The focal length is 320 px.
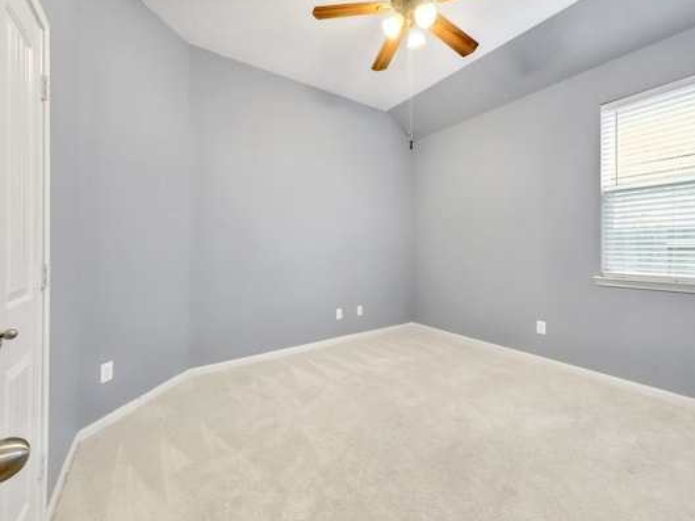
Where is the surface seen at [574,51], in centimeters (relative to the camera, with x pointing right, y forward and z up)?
(183, 243, 169)

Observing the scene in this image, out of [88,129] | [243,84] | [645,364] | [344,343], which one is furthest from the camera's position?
[344,343]

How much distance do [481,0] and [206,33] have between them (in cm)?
212

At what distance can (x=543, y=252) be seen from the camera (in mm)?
3003

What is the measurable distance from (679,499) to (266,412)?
7.15 ft

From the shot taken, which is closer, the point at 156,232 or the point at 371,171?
the point at 156,232

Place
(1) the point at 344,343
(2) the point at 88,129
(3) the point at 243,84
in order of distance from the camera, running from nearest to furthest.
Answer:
(2) the point at 88,129
(3) the point at 243,84
(1) the point at 344,343

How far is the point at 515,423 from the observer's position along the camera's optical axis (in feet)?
6.86

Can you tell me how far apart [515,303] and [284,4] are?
10.8ft

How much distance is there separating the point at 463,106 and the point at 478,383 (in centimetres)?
280

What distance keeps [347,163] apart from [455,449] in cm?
294

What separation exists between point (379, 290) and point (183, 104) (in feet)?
9.26

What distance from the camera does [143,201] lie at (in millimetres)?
2360

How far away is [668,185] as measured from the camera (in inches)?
89.1

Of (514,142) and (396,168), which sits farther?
(396,168)

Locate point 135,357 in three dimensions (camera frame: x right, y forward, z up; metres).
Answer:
(-1.48, 2.37, -0.67)

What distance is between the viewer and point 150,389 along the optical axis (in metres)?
2.49

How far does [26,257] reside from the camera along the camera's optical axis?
3.79 ft

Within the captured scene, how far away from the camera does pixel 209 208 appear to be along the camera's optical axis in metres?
2.89

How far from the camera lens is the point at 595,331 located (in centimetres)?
268

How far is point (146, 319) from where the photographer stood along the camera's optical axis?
2.44 metres

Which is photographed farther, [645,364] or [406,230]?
[406,230]

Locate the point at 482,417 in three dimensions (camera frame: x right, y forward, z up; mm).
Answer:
(888, 2156, -1018)
